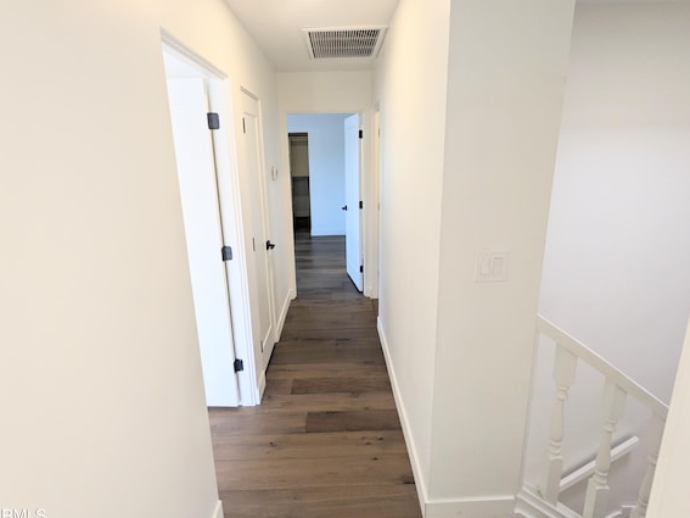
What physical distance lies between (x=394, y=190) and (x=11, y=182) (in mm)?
2081

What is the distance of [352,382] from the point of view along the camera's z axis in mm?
2763

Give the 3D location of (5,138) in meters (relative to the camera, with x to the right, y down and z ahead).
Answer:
(-0.55, -0.20, 0.60)

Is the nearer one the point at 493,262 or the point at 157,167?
the point at 157,167

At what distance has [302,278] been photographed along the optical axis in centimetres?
507

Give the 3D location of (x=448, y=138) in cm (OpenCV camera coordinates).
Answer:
(35, -41, 128)

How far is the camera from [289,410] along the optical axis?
2.48 meters

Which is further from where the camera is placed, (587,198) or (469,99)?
(587,198)

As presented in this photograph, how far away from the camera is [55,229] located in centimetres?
71

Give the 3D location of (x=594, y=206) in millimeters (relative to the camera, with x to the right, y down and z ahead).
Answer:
(1582, -335, 2412)

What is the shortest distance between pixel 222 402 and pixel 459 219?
1992 mm

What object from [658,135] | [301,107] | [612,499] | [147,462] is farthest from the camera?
[301,107]

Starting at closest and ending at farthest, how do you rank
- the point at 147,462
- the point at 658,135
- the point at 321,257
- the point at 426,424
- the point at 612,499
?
the point at 147,462, the point at 426,424, the point at 658,135, the point at 612,499, the point at 321,257

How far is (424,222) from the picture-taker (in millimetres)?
1646

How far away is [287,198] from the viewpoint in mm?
4112

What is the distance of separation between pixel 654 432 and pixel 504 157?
1.35 meters

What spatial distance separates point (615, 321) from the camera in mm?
2596

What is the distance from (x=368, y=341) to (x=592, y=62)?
252 centimetres

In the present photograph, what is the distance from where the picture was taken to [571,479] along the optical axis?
8.61ft

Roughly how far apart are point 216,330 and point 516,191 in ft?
6.06

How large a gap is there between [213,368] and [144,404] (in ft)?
4.63

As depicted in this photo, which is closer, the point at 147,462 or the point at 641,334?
the point at 147,462

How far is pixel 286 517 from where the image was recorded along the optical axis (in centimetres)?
176
